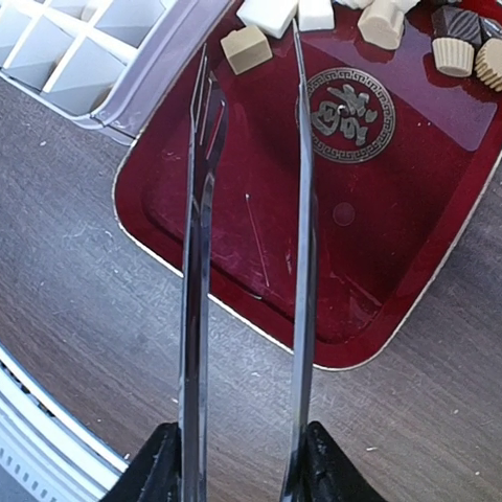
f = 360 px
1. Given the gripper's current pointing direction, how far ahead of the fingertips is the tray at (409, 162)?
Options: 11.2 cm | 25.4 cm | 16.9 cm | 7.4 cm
11.2 cm
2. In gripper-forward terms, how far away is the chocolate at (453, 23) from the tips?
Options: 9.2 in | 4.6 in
4.6 in
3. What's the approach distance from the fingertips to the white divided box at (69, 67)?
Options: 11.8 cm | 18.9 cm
11.8 cm
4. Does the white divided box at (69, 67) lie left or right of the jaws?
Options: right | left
left
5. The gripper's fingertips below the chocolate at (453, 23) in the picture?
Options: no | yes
yes
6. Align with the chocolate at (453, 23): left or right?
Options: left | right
right
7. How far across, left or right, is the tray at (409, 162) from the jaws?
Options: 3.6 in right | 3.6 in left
3.6 in right
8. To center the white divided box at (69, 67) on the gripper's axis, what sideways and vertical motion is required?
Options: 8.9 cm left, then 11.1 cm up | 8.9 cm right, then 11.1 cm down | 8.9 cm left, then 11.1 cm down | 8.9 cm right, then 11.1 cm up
8.9 cm left, then 11.1 cm up
